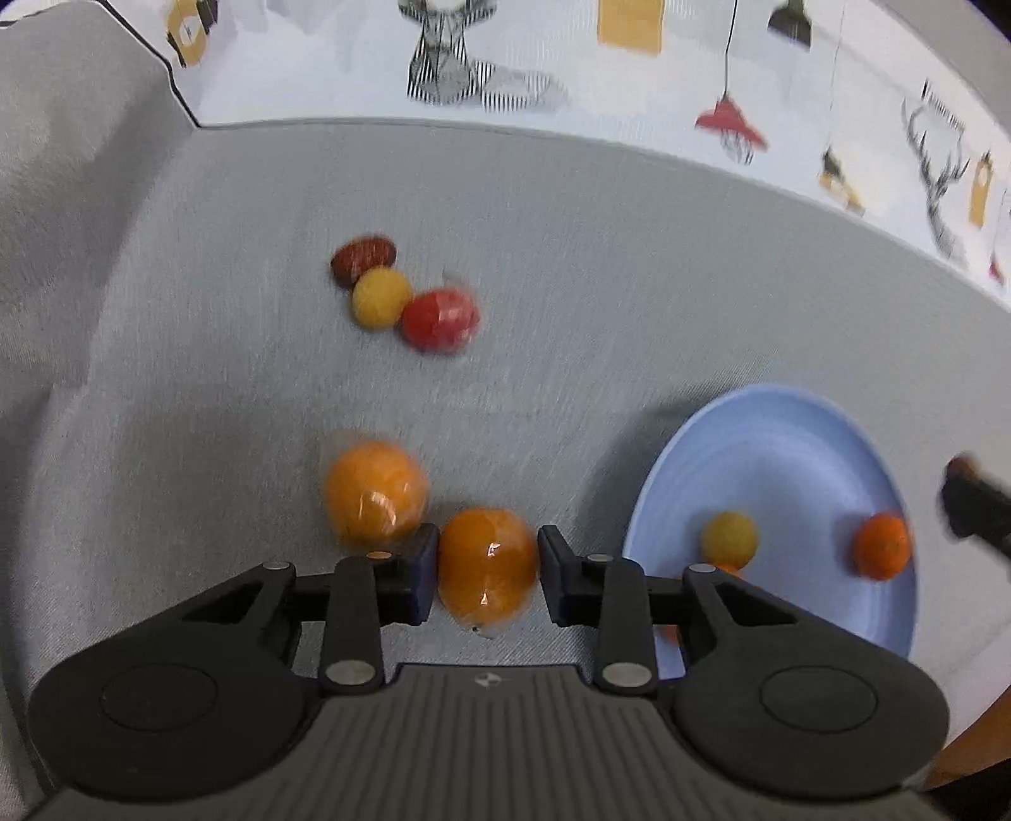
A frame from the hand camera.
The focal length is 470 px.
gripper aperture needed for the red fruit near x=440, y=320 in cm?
3.4 centimetres
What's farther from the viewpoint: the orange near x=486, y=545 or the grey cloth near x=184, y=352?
the grey cloth
